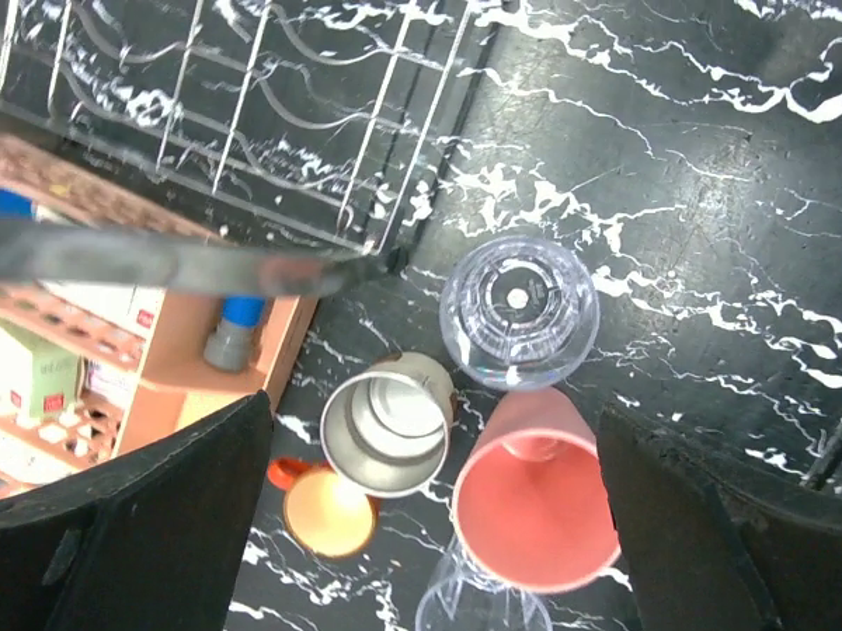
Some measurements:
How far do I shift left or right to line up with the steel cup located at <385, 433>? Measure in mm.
37 millimeters to the left
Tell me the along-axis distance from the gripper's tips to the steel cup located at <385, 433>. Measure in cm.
12.4 centimeters
